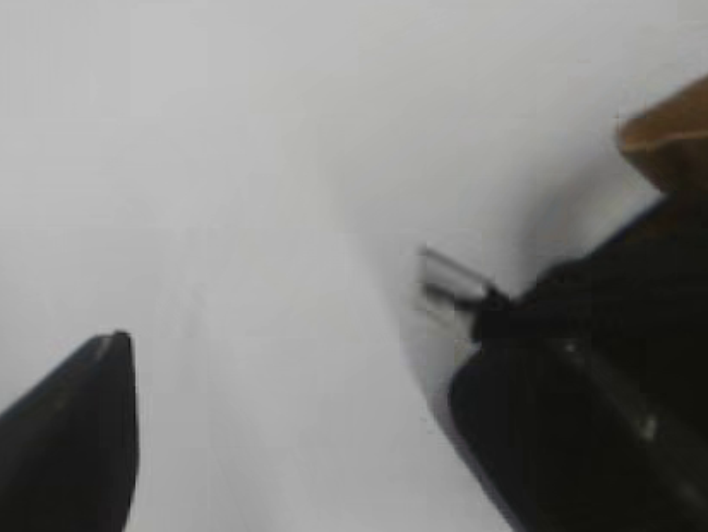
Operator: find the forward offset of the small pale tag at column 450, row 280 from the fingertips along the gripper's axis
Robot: Approximately 19.4cm
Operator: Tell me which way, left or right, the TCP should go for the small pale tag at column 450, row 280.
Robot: Right
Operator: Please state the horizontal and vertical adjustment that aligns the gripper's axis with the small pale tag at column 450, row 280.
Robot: 4.7cm to the right / 8.1cm down
